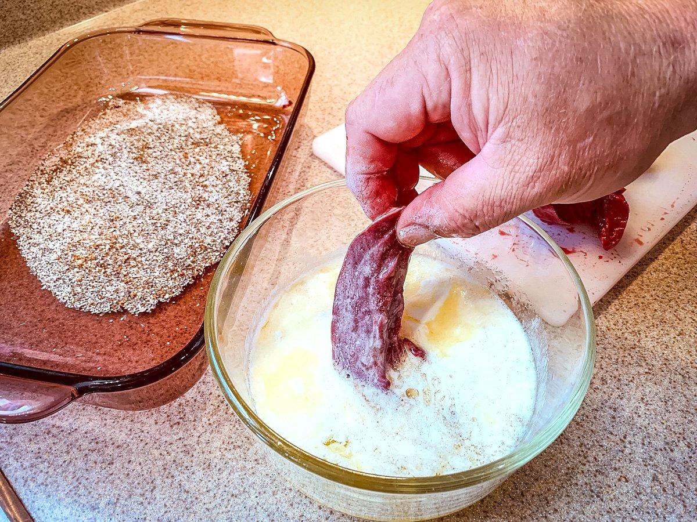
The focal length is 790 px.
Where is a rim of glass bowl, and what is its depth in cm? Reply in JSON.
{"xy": [383, 479], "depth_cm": 34.4}
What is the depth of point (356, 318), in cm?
43.1
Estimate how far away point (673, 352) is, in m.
0.504
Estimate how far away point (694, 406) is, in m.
0.475
